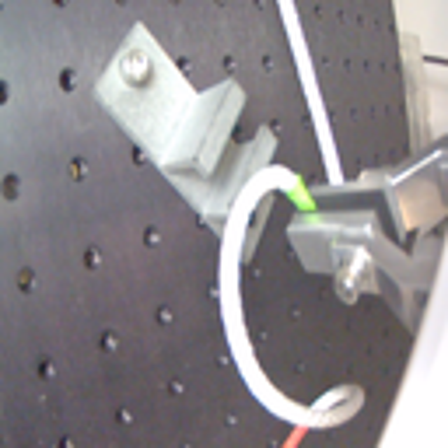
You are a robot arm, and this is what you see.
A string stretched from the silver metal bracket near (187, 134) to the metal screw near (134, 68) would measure 0.03 m.
